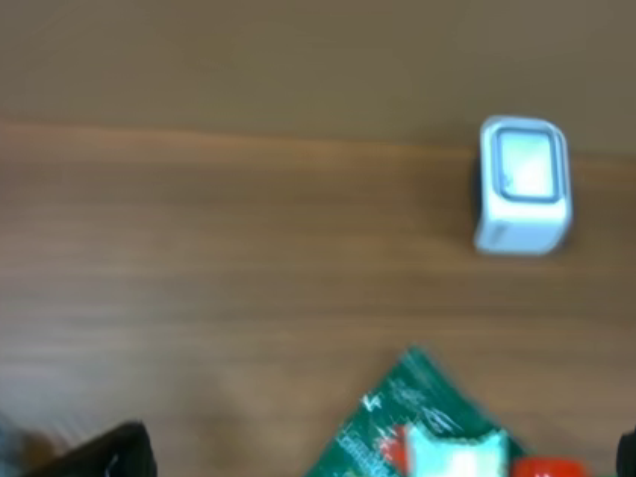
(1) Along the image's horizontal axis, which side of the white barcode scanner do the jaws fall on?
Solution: Left
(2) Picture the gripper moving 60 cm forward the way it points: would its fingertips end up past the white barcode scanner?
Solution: Yep
